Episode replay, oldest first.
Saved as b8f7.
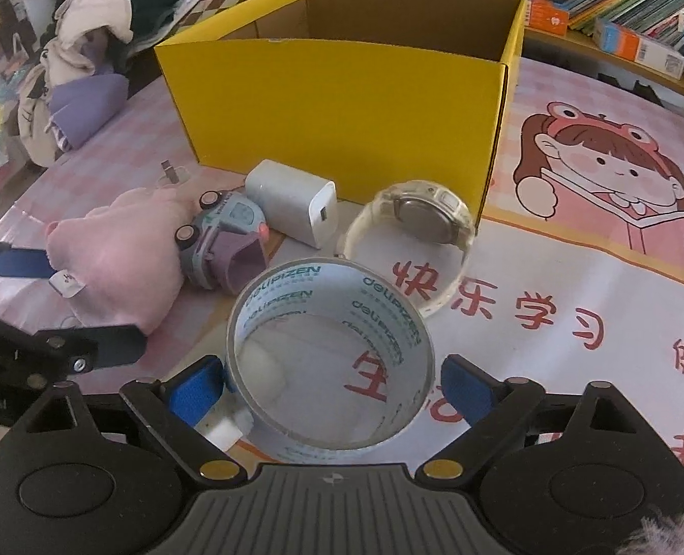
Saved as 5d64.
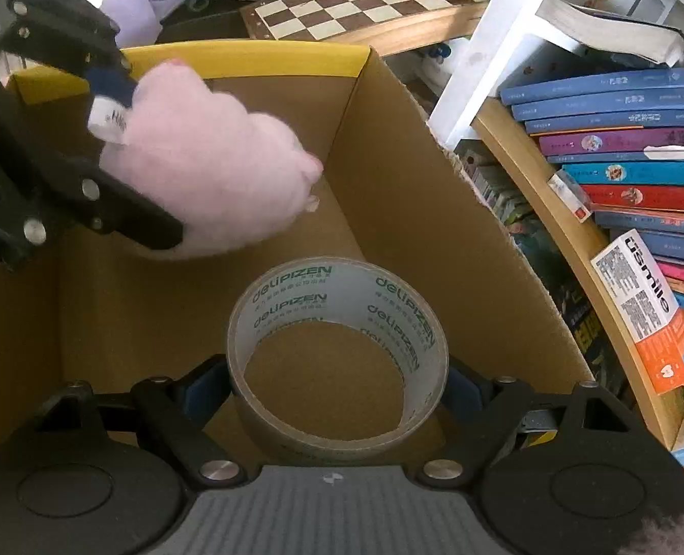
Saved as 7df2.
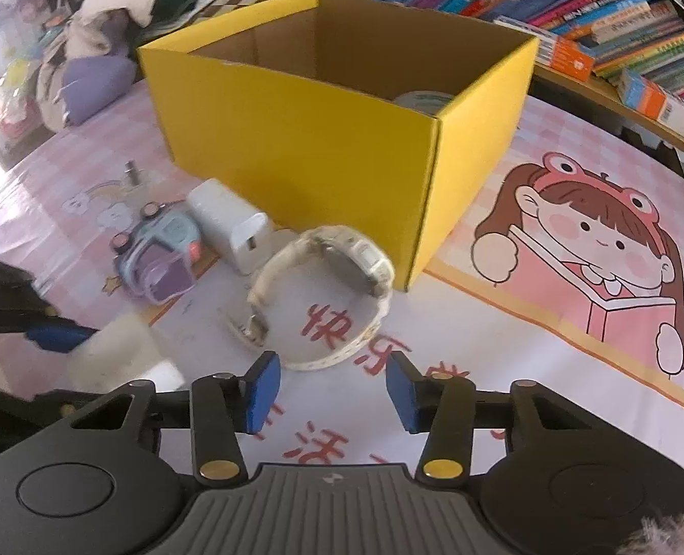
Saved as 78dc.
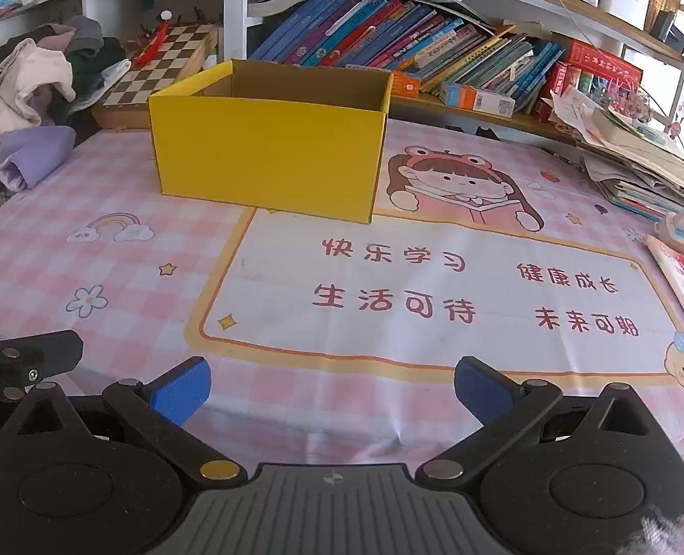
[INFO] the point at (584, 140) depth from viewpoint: 49 centimetres.
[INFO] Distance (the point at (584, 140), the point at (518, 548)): 64 centimetres.
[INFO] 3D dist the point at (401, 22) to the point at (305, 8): 19 centimetres.
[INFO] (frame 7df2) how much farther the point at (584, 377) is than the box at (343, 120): 3 centimetres.
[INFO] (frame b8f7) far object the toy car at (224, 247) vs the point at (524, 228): The point at (524, 228).
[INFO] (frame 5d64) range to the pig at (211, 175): 13 centimetres.
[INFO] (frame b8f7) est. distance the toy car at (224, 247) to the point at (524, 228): 19 centimetres.
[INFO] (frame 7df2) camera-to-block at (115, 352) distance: 16 centimetres.
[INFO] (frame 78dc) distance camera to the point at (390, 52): 66 centimetres.
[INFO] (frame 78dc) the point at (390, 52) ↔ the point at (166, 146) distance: 52 centimetres.
